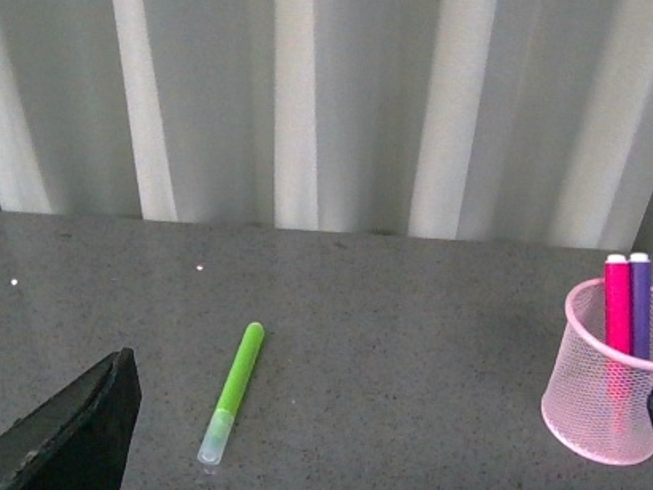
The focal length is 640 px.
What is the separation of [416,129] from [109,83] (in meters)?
0.31

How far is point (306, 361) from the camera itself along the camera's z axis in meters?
0.51

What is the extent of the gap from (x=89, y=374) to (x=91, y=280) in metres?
0.53

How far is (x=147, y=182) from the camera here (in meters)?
0.66

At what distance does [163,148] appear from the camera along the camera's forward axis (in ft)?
2.07

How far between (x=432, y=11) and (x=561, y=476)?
15.68 inches

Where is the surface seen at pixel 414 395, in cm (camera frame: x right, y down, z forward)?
(6.7, 11.3, 47.9)

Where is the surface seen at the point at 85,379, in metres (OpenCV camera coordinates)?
(-0.034, 0.019, 0.089)

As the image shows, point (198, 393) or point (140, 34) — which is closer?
point (198, 393)

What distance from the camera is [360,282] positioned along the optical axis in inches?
23.79

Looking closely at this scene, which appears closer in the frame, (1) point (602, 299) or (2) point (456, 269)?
(1) point (602, 299)

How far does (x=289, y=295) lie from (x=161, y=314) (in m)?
0.11

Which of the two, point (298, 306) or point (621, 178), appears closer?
point (298, 306)

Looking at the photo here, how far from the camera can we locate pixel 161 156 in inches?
25.07

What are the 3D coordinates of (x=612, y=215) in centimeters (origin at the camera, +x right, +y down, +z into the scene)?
(29.4, -3.0, 64.9)

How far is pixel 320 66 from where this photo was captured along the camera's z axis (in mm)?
574

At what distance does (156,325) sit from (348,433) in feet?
0.64

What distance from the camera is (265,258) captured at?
2.080ft

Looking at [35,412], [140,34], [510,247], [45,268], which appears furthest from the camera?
[510,247]

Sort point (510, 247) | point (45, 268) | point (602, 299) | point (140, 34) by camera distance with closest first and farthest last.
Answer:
point (602, 299), point (140, 34), point (45, 268), point (510, 247)

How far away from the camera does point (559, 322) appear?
562 millimetres

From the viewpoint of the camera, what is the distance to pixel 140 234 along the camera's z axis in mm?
663

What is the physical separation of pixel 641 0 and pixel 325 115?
0.958ft
